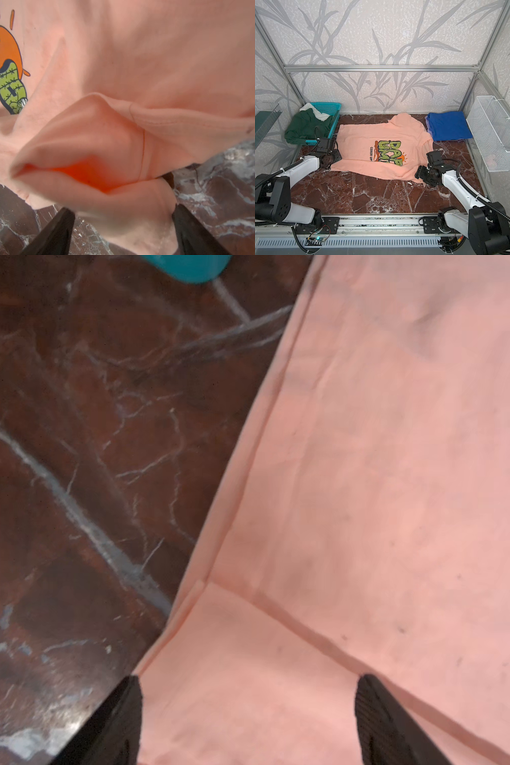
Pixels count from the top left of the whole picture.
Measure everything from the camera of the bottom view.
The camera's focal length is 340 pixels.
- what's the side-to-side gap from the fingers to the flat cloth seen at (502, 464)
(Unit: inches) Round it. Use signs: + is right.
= 5
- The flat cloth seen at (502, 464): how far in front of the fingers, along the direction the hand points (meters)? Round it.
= 0.09
